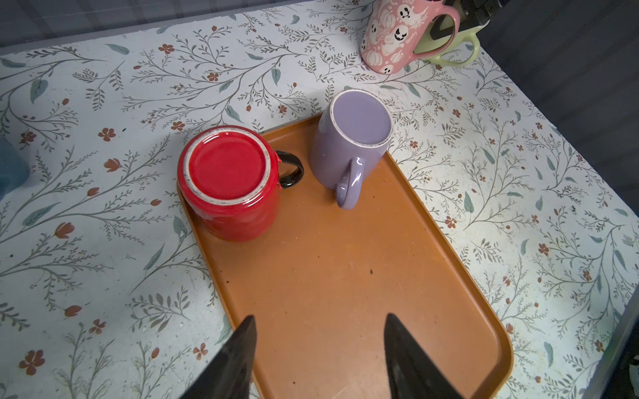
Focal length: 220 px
Q: Which of the purple mug at (353, 133) or the pink patterned mug at (400, 20) leaves more empty space between itself and the top of the image?
A: the purple mug
Q: Lowering the maximum range of a depth filter until one of the pink patterned mug at (400, 20) or the red mug at (229, 180) is dropped, which goes first?
A: the pink patterned mug
Q: To make the red mug at (229, 180) bump the purple mug at (353, 133) by a sideways shove, should the shove go rightward or leftward, as the camera sees it?
A: rightward
Q: Which way would a fan aimed from the red mug at (229, 180) at the purple mug at (353, 133) push the air, right or left as seen by the camera?
A: right
Q: After a quarter turn clockwise of the image, which of the pink patterned mug at (400, 20) or the purple mug at (353, 133) lies closer to the left edge?
A: the purple mug
